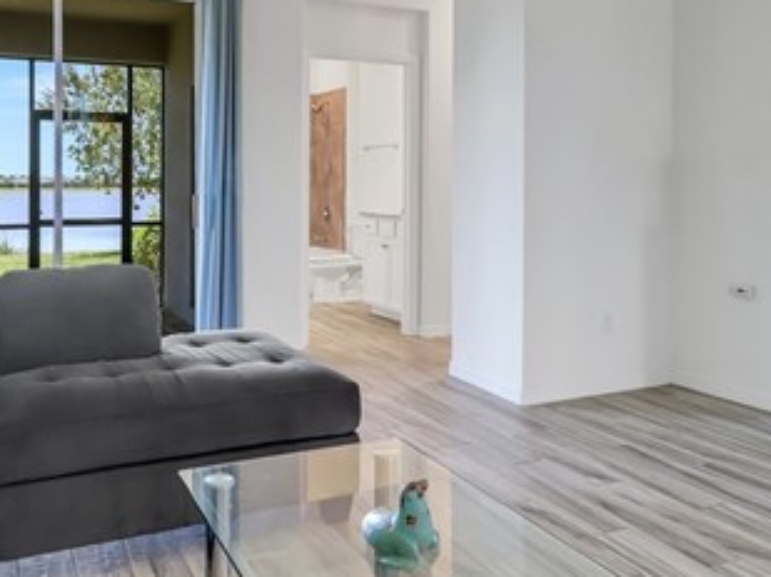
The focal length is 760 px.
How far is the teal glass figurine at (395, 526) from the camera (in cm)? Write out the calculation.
Edges: (409, 482), (409, 570)
Real size: about 18.9 cm
Size in pixels = 570 - 482 = 88 px
Distance from the camera = focal length * real size / size in pixels = 760 * 18.9 / 88 = 163.2 cm
